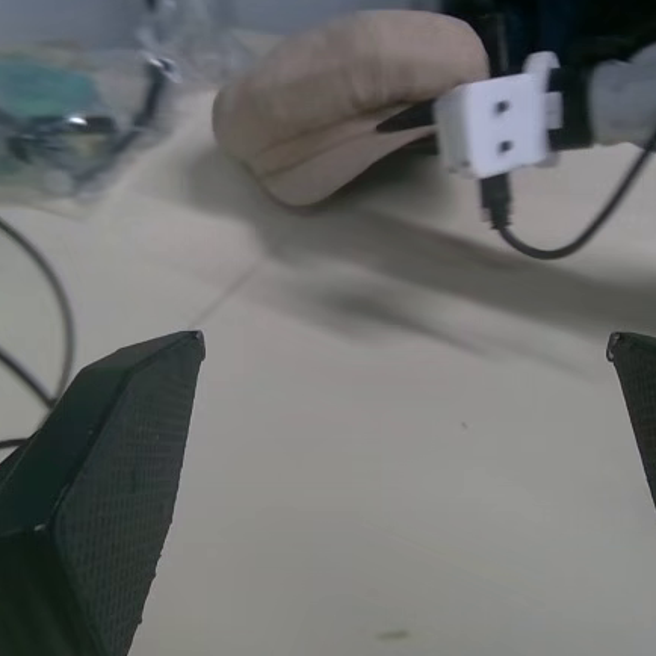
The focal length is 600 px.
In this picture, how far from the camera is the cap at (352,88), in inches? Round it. 16 in.
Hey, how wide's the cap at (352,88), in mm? 105 mm.
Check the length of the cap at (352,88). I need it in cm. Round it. 20 cm.
